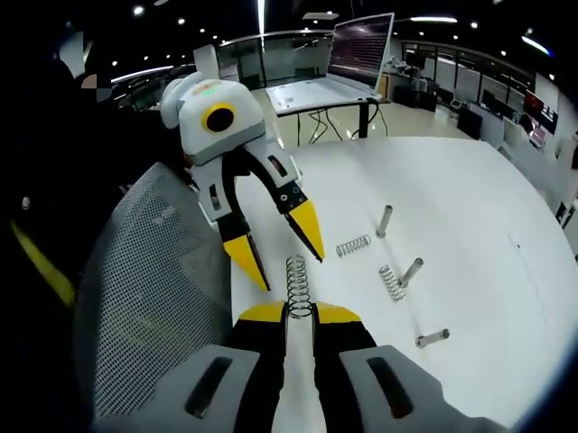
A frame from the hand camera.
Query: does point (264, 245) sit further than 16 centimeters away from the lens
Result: yes
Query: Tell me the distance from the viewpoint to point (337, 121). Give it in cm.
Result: From the lens, point (337, 121) is about 261.5 centimeters away.
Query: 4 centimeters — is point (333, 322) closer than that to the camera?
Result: no
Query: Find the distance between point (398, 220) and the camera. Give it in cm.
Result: Point (398, 220) appears at a camera distance of 29.7 centimeters.
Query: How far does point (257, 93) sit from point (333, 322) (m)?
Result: The actual distance between point (333, 322) and point (257, 93) is close to 5.635 meters.
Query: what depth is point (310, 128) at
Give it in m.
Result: Point (310, 128) has a depth from the camera of 2.436 meters.
